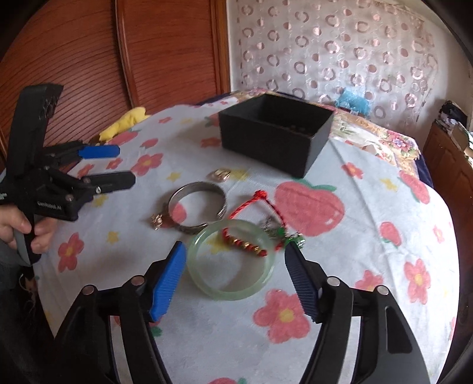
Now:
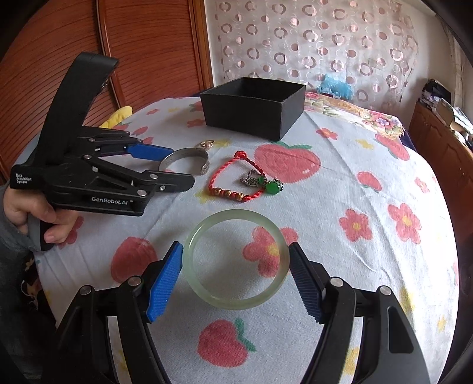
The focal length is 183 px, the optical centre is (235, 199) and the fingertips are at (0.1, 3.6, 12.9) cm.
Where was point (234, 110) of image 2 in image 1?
[256, 137]
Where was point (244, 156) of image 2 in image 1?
[263, 196]
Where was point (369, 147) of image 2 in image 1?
[393, 189]
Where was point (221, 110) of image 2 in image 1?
[240, 135]
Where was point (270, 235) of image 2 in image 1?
[283, 300]
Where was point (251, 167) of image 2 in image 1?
[271, 211]
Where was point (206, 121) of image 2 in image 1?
[222, 143]
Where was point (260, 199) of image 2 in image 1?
[278, 255]
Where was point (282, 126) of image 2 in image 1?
[307, 163]
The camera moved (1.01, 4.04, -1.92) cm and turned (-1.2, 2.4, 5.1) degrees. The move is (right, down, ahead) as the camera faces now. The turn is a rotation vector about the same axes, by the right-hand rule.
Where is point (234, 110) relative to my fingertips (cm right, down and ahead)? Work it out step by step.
In image 1: (256, 137)
Lens distortion: too large to triangulate
Depth by eye: about 22.2 cm
Right of the camera: about -0.1 cm
Down from the camera: about -11.8 cm
From the fingertips = (right, down, depth) - fingertips = (-0.1, -11.8, 22.2) - (0.1, 3.6, 12.9) = (-0.2, -15.4, 9.3) cm
Between the fingers? no
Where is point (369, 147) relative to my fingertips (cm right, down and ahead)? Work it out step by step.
In image 1: (393, 189)
Lens distortion: too large to triangulate
Depth by eye: about 21.3 cm
Right of the camera: about 20.4 cm
Down from the camera: about -7.8 cm
From the fingertips = (right, down, depth) - fingertips = (20.4, -7.8, 21.3) - (0.1, 3.6, 12.9) = (20.3, -11.4, 8.4) cm
Between the fingers? no
